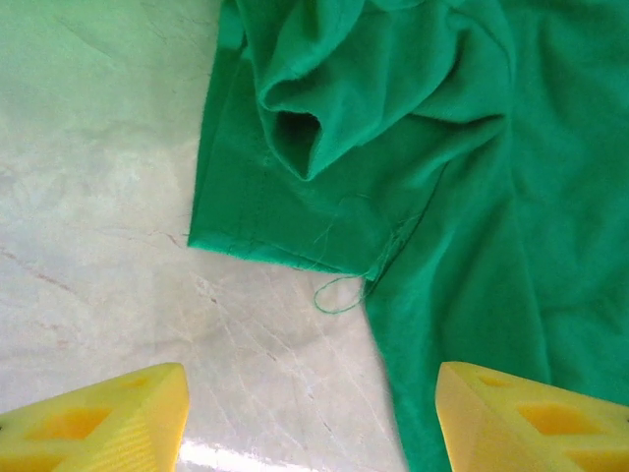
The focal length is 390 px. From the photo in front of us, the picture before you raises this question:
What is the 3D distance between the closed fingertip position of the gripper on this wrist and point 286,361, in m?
0.065

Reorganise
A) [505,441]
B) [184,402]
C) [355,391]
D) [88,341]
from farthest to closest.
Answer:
1. [355,391]
2. [88,341]
3. [184,402]
4. [505,441]

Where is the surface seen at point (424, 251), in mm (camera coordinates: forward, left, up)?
(158, -47, -6)

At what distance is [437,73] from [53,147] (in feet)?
0.470

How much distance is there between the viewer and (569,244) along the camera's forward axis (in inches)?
6.86

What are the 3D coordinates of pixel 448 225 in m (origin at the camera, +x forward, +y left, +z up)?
(0.160, -0.058, 0.005)

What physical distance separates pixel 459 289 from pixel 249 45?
0.125 metres

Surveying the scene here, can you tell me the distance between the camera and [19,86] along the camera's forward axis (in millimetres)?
131

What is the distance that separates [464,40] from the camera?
0.153 m

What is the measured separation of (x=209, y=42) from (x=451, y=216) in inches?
4.60

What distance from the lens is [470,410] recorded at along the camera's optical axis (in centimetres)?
7.5

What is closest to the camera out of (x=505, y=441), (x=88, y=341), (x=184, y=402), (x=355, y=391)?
(x=505, y=441)

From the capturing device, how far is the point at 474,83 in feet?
0.501

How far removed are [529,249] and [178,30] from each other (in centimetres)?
16.9

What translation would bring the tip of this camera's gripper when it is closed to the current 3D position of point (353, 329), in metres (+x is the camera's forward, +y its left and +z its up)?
(0.067, -0.018, -0.003)

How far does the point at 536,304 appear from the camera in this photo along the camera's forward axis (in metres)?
0.162

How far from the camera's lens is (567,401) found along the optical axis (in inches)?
2.73

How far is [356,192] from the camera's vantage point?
152 mm

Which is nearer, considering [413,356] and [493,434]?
[493,434]

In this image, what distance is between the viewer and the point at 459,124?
158 millimetres

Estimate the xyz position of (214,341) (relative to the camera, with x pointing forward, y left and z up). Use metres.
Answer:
(0.149, 0.036, -0.040)

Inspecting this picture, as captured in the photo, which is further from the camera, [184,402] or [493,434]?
[184,402]

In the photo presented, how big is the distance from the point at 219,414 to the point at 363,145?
0.393 ft

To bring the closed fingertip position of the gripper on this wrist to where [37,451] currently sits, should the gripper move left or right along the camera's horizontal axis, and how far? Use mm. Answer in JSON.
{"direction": "left", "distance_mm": 41}

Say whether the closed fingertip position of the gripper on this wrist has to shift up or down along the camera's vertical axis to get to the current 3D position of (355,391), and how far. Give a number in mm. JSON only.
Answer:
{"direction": "down", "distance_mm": 30}

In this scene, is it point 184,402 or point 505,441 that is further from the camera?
point 184,402

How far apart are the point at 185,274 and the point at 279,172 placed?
53 millimetres
